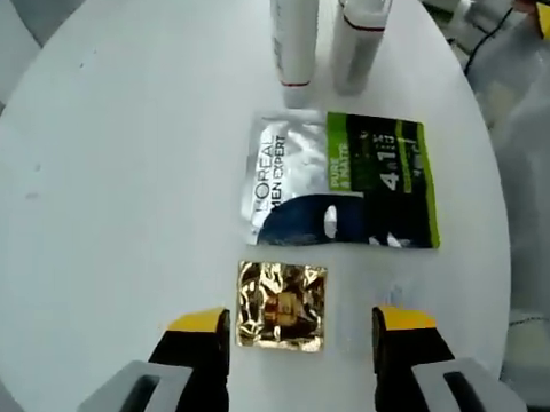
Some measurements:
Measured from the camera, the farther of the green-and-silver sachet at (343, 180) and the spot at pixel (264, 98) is the spot at pixel (264, 98).
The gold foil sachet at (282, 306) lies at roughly 16 cm from the camera.
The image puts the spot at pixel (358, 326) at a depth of 15 cm.
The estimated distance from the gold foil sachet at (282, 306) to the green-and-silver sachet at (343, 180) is 10 cm.
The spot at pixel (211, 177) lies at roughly 19 cm from the camera.
